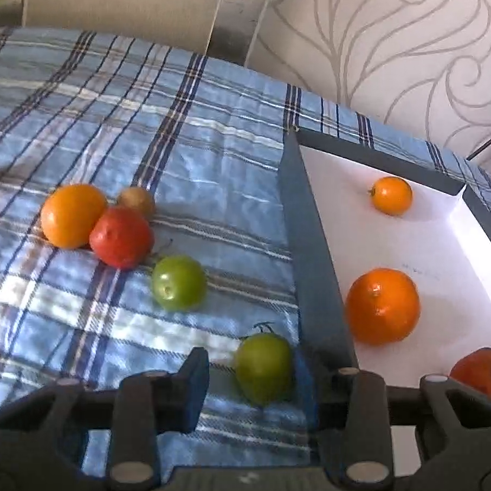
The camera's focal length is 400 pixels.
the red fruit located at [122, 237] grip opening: 2.9 cm
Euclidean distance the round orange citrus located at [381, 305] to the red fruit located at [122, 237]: 12.7 cm
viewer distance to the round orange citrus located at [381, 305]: 18.5 cm
